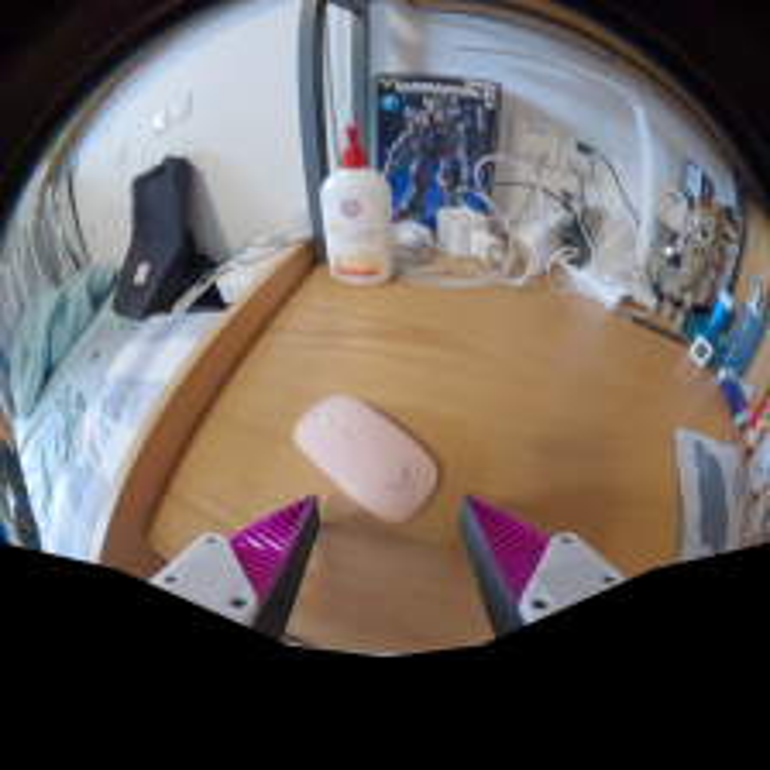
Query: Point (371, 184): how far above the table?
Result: 13.8cm
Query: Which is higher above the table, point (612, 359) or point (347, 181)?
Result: point (347, 181)
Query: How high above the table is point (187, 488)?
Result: 0.0cm
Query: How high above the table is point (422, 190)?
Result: 8.5cm
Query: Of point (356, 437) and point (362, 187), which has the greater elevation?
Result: point (362, 187)
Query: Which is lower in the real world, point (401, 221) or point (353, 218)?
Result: point (401, 221)
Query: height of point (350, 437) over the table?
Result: 1.6cm
